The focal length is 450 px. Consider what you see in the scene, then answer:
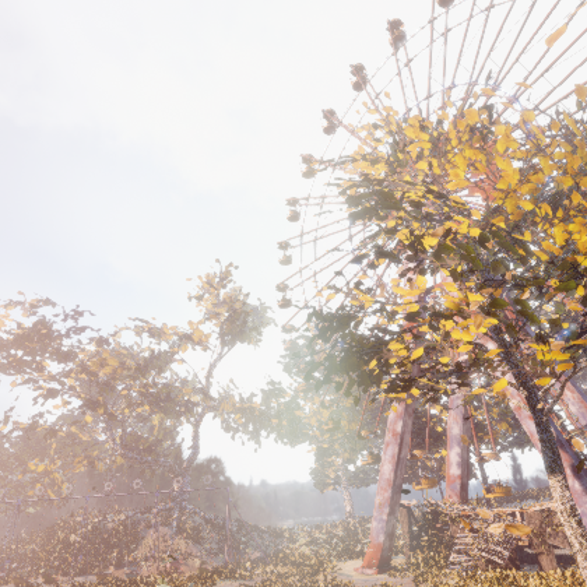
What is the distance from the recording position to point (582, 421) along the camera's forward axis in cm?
2826

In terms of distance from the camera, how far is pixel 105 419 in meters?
50.4

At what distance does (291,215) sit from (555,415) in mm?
37031

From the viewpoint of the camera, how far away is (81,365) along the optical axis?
4520 centimetres

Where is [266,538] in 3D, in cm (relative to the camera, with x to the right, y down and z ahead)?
(-305, 2676, 4784)

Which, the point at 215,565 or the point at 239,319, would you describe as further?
the point at 239,319

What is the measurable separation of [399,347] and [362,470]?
5955 cm

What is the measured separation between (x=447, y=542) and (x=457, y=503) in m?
6.70

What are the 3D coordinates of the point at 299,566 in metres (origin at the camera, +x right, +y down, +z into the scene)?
(0.38, 18.84, 30.26)

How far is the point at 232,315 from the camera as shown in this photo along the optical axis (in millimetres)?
61750

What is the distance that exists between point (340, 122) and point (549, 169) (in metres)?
40.4

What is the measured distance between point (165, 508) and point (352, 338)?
43962 mm

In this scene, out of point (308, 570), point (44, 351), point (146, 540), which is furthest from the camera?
point (44, 351)

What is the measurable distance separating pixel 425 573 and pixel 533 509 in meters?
6.95

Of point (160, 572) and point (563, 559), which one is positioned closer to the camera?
point (563, 559)

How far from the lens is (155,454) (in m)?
54.5

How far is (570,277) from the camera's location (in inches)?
517

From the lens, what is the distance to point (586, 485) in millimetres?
20992

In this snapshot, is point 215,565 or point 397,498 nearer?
point 397,498

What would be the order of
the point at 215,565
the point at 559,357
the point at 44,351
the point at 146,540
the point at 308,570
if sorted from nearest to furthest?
the point at 559,357 < the point at 308,570 < the point at 215,565 < the point at 146,540 < the point at 44,351

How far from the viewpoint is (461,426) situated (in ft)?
113

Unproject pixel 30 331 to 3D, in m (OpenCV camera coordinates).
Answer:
(-27.21, 4.04, 45.09)

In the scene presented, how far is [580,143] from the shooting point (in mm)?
13825
